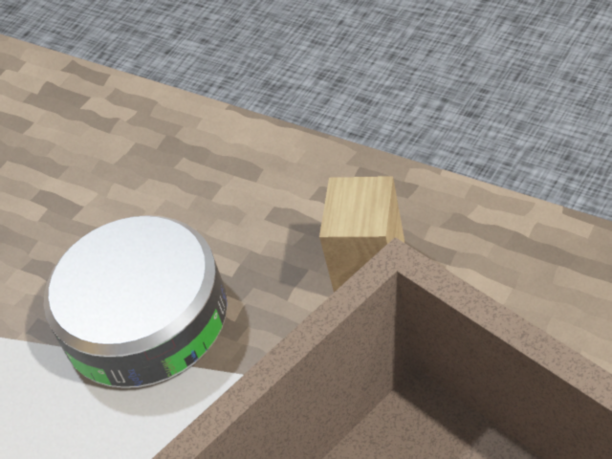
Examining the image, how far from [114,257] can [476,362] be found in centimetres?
19.1

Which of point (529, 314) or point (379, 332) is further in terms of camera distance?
point (529, 314)

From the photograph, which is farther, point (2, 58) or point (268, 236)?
point (2, 58)

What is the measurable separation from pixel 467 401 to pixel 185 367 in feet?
0.443

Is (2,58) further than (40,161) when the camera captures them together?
Yes

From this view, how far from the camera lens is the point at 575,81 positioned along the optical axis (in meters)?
1.682

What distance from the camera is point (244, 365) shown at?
22.98 inches

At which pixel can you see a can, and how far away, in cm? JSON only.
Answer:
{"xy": [136, 301], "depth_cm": 57.5}

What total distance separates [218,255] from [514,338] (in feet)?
0.665

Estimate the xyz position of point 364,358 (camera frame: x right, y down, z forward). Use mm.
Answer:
(25, 55, 524)

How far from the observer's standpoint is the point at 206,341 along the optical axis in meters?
0.584

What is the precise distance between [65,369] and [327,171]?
0.568ft

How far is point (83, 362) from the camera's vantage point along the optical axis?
22.69 inches

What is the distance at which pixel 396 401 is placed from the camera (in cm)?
55.2

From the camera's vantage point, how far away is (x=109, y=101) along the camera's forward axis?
0.726 metres

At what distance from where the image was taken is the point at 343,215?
1.871 feet

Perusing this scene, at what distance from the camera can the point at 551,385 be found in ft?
1.546

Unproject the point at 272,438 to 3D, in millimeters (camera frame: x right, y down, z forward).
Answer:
(-14, 86, 501)
